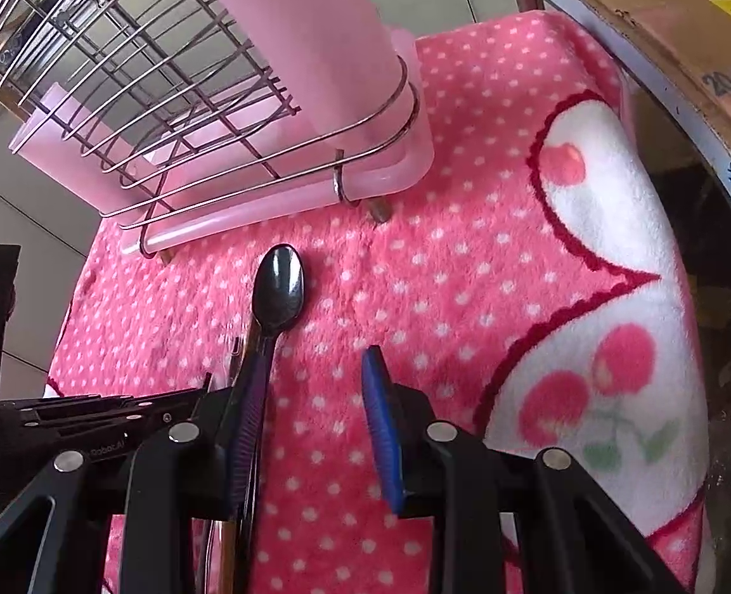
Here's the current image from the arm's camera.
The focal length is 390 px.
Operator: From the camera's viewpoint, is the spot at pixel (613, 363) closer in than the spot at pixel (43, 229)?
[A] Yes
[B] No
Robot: A
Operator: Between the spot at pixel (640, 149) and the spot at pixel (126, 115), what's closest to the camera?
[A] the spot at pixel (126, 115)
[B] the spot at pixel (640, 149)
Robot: B
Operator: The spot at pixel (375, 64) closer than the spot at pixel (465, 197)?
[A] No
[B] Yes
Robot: B
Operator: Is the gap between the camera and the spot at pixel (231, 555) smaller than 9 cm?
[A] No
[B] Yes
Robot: A
